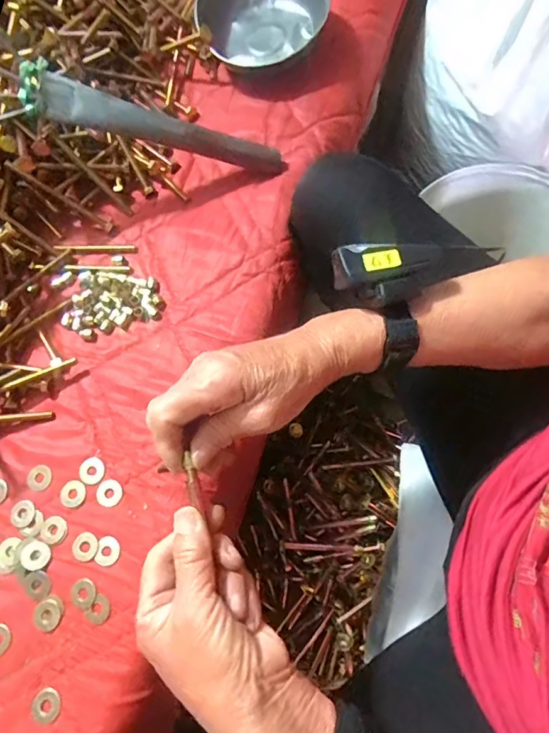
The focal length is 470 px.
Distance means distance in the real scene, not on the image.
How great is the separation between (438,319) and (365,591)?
1.336 feet

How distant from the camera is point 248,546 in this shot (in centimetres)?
61.8

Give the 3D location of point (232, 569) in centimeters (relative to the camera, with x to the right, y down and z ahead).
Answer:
(-2.6, 12.3, 28.2)

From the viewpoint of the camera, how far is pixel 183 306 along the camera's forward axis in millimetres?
441

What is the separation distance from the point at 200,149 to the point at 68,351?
229mm

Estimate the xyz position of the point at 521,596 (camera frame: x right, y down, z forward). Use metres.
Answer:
(0.160, 0.149, 0.302)

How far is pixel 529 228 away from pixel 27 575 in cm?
76.2

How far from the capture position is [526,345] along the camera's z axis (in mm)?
346

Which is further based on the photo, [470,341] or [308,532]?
[308,532]

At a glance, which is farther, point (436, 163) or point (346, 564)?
point (436, 163)

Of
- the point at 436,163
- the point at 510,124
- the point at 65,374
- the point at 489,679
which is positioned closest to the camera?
the point at 489,679

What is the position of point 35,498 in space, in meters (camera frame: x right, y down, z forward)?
(-0.204, 0.113, 0.399)

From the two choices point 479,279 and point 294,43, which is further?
point 294,43

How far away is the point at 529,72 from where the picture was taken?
1.834 ft

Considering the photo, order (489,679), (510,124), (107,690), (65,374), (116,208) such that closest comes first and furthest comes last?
1. (489,679)
2. (107,690)
3. (65,374)
4. (116,208)
5. (510,124)

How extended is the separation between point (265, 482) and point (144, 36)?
559 millimetres

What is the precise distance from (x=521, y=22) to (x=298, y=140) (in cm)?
29.5

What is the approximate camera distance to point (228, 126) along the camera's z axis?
505 millimetres

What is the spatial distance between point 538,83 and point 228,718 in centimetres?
70.3

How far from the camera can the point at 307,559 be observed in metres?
0.588

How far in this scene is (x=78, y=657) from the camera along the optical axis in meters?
0.357

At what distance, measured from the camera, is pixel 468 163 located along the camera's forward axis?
67.0cm

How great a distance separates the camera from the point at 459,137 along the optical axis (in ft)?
2.112
